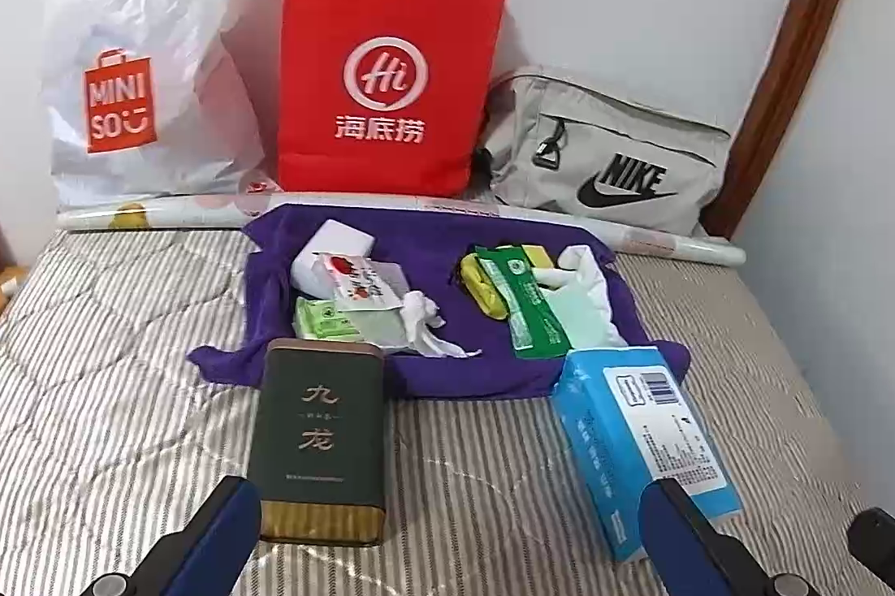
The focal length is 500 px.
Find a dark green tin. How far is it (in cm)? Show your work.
Pixel: (321, 443)
Endpoints: (251, 440), (389, 445)
Size in the image = sqrt((389 - 251)^2 + (445 - 440)^2) = 138 px
Actual size: about 8.0 cm
Depth = focal length * actual size / size in the image = 500 * 8.0 / 138 = 29.0 cm
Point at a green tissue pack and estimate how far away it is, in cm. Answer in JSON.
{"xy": [532, 309], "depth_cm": 43.2}
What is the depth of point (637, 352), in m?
0.382
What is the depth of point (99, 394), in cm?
32.1
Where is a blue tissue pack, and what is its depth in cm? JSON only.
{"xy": [642, 439], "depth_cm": 31.9}
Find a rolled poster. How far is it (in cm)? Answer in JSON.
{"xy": [166, 216], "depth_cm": 45.3}
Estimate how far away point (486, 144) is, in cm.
56.7
